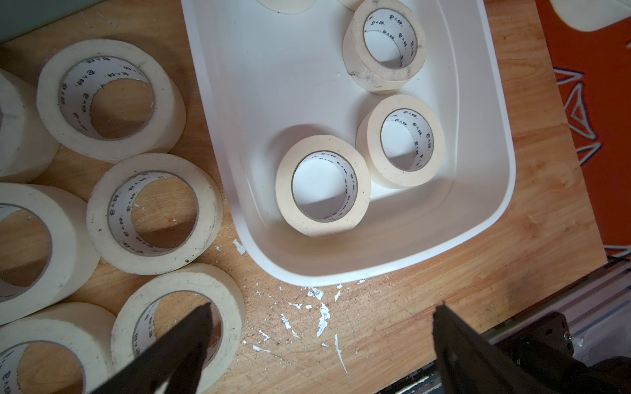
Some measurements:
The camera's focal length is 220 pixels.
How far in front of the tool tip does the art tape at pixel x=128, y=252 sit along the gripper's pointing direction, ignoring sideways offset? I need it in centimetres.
10.4 cm
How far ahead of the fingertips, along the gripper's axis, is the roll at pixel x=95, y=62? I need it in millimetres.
191 mm
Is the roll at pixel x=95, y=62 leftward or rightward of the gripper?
left
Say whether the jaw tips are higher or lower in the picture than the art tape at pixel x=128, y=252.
lower
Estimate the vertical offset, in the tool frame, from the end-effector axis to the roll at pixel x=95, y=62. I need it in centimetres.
9.6 cm up
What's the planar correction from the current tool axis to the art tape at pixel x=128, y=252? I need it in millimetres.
185 mm left and 59 mm down
